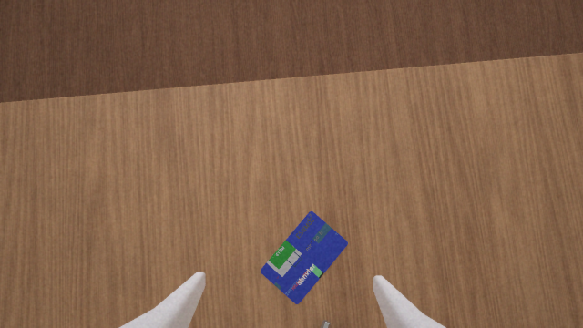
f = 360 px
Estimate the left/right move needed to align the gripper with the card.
It's 13 millimeters right.

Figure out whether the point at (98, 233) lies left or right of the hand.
Left, that's it.

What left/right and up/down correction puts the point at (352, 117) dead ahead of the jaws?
Slide 69 millimeters right and 67 millimeters up.

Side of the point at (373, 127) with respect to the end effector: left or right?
I'm going with right.

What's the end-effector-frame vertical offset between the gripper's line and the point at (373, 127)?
Go 57 millimeters up.

